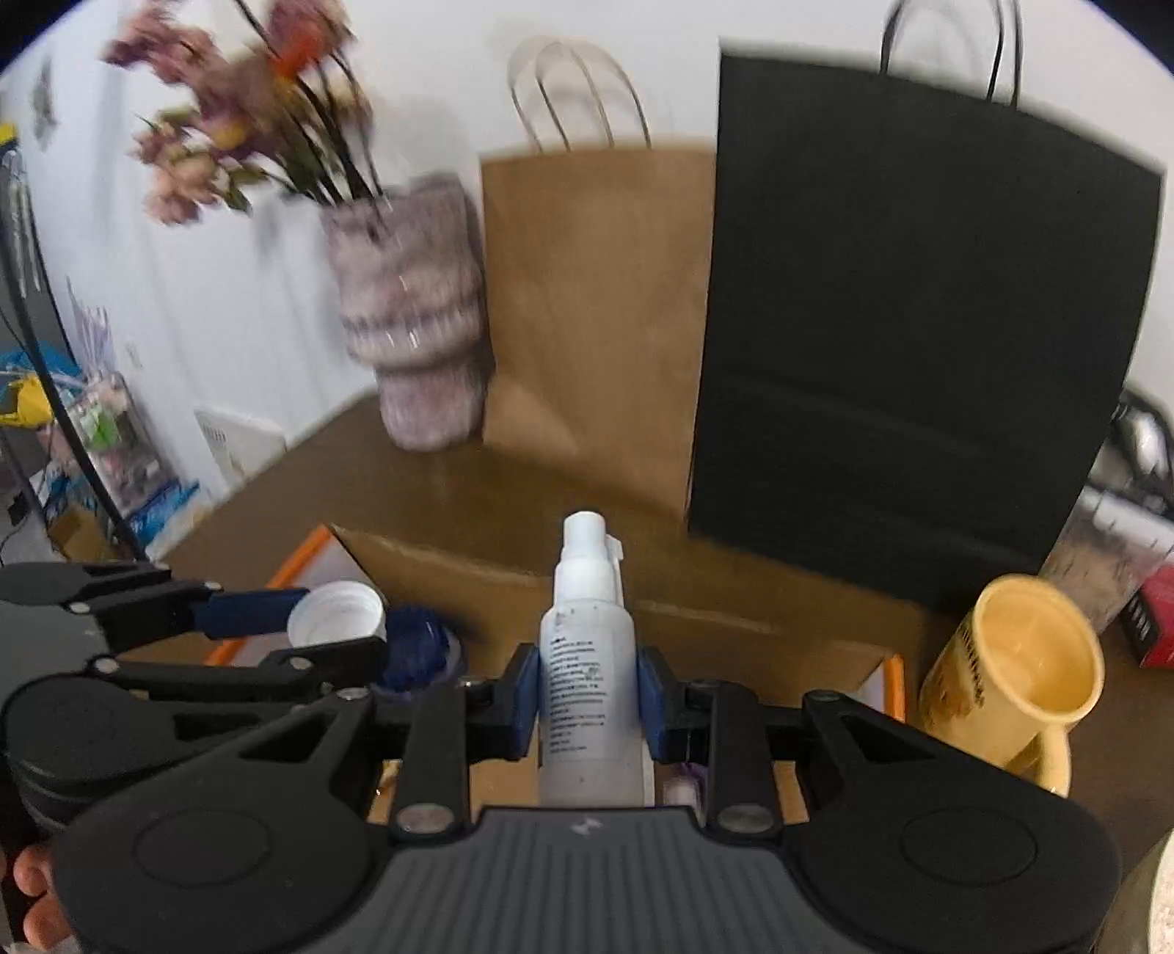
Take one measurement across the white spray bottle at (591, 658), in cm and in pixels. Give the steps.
Actual size ≈ 2.3 cm
Edge pixels: (541, 660), (635, 658)
Size in pixels = √((635 − 541)² + (660 − 658)²) = 94 px
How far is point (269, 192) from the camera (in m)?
0.510
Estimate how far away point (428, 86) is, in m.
0.352
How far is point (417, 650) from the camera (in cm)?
29.6
